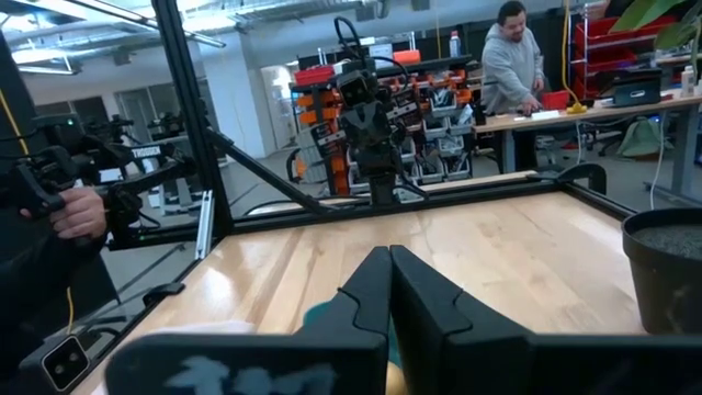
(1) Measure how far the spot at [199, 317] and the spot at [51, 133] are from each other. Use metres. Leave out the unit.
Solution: 0.428
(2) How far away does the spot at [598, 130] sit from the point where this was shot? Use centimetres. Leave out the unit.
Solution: 354.0
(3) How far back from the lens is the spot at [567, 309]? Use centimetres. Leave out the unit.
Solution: 37.6
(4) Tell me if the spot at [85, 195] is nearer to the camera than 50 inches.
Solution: yes
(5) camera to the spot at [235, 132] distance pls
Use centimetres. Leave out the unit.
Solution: 488.8
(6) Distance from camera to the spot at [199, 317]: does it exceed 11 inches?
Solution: yes
